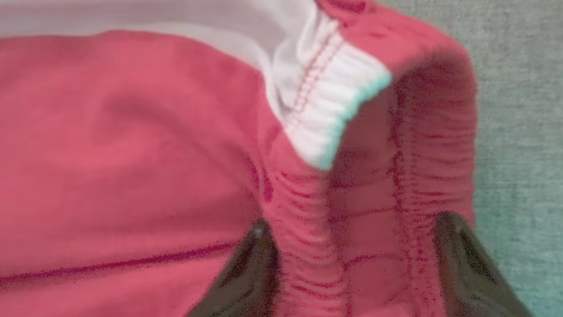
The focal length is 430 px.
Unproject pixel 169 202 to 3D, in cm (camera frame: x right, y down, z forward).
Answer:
(-2.8, 1.2, 11.4)

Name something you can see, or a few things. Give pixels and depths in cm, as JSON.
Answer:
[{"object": "red garment", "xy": [15, 177], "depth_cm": 13.2}, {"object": "gathered elastic waistband", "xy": [403, 133], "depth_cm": 9.7}]

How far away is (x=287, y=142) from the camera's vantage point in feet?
0.290

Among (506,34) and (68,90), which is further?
(68,90)

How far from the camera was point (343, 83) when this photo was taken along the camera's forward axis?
0.085 m

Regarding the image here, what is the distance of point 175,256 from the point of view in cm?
11.3

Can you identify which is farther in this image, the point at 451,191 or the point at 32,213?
the point at 32,213

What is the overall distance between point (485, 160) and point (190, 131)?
2.95 inches

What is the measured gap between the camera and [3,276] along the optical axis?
0.122m

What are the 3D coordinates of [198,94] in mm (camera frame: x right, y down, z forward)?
(-22, -17, 121)

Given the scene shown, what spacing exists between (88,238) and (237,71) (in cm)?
5.8

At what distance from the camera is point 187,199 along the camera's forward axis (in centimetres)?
11.3

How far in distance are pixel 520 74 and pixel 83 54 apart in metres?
0.127

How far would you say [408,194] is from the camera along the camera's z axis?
98 mm

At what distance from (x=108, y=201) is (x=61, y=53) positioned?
0.058m

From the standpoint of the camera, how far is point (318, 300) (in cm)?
9.0

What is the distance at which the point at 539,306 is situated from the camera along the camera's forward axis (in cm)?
7.8

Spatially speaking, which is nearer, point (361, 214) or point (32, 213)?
point (361, 214)
